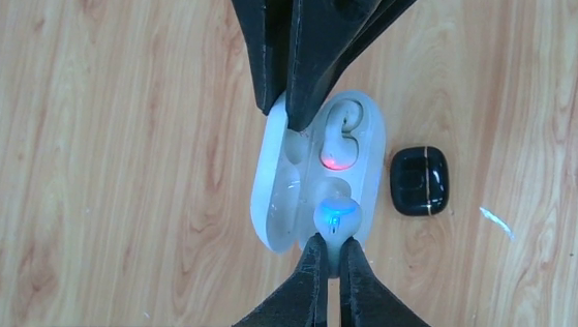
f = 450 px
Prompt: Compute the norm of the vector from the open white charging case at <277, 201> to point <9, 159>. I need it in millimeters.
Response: Approximately 476 mm.

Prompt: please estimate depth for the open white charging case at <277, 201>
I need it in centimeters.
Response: Approximately 16.2 cm.

